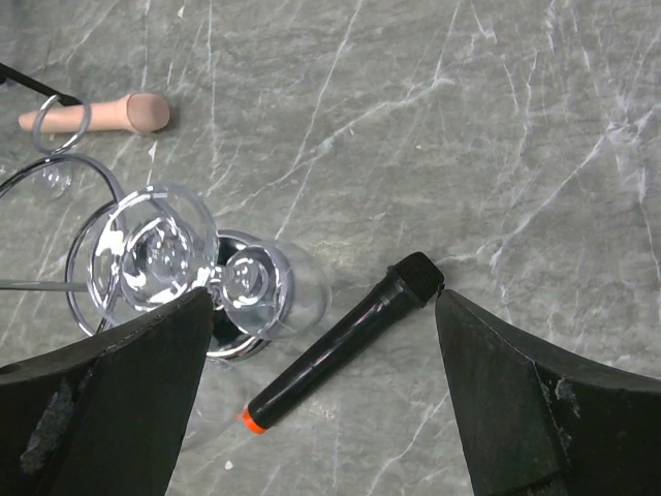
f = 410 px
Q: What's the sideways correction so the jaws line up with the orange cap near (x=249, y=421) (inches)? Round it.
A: Left 3 inches
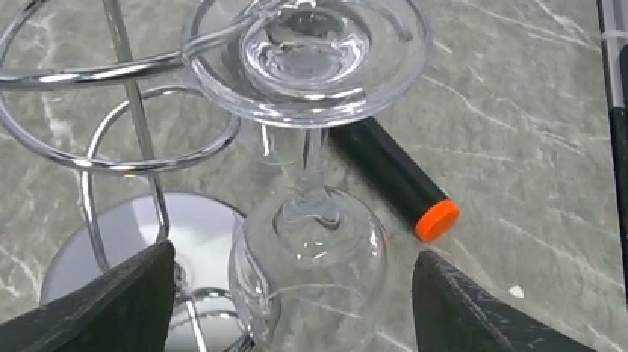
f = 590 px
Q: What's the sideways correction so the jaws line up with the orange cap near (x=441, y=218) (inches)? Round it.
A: Right 3 inches
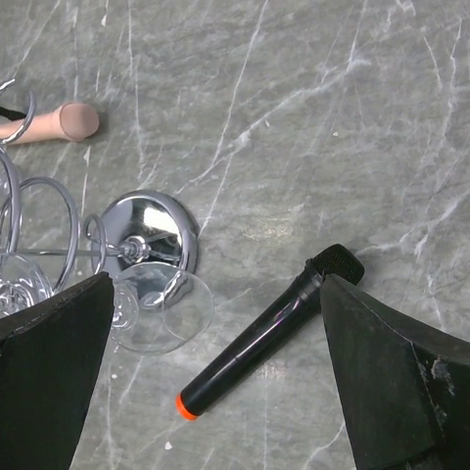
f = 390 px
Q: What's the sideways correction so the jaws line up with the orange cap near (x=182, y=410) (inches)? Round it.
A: Left 2 inches
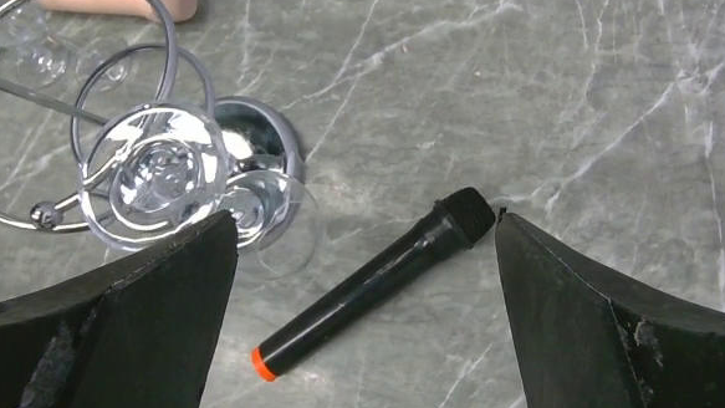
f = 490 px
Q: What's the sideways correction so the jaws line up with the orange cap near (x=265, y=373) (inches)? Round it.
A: Left 4 inches
